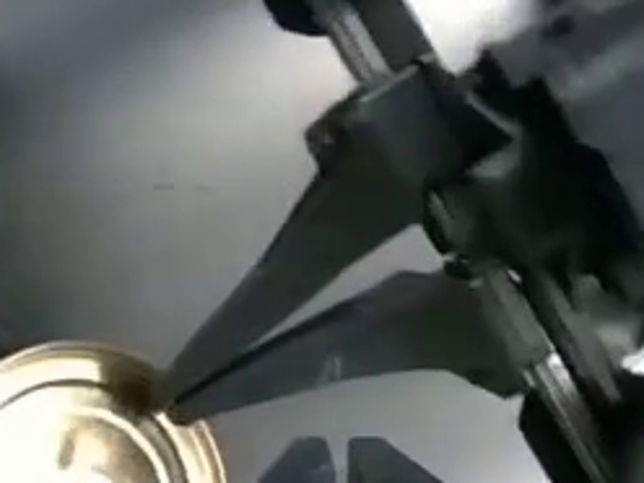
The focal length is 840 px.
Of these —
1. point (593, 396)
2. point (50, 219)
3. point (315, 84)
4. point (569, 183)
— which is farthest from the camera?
point (315, 84)

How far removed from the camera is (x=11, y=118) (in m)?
0.23

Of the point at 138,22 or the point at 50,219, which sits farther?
the point at 138,22

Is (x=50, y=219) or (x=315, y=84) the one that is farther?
(x=315, y=84)

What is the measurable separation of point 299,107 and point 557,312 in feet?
0.57

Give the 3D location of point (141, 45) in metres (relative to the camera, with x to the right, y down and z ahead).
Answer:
(-0.058, -0.062, 0.274)

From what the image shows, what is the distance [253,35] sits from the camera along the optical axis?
319mm

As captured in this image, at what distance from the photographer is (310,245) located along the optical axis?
0.19 meters

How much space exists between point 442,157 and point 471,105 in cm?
1.2

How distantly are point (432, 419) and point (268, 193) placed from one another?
0.434 feet

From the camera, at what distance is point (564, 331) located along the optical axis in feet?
0.61

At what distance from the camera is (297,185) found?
32.3cm

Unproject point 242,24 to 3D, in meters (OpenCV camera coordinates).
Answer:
(-0.030, -0.078, 0.315)

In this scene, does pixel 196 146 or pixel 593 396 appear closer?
pixel 593 396

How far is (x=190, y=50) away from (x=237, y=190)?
0.05 m

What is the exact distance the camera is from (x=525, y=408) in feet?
0.73

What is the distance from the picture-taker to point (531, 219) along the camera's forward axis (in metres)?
0.17

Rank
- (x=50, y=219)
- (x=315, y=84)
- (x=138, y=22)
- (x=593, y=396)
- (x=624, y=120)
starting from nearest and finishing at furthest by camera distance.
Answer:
(x=624, y=120)
(x=593, y=396)
(x=50, y=219)
(x=138, y=22)
(x=315, y=84)

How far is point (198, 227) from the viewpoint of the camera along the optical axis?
0.914 feet

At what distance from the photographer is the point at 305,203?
18.9 cm

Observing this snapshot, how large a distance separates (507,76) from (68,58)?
0.449 ft

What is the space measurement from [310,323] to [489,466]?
0.804 ft

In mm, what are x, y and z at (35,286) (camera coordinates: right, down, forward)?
(-79, 12, 225)
